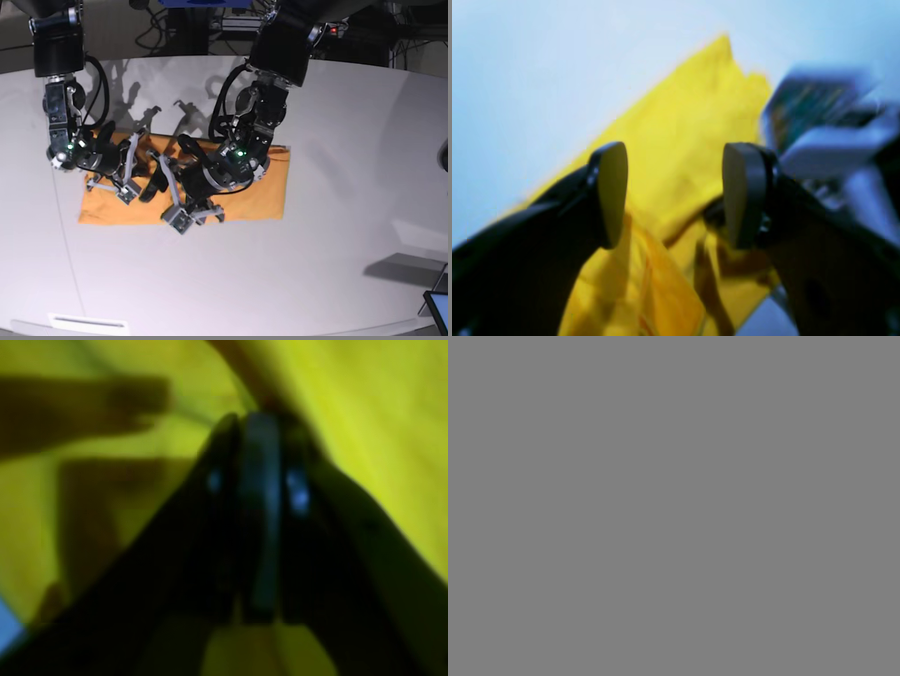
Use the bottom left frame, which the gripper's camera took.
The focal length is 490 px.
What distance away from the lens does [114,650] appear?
6.1cm

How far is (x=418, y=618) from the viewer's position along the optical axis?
0.063 meters

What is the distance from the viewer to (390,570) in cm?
7.1

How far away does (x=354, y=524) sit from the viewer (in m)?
0.080

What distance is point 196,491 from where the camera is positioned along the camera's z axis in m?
0.089
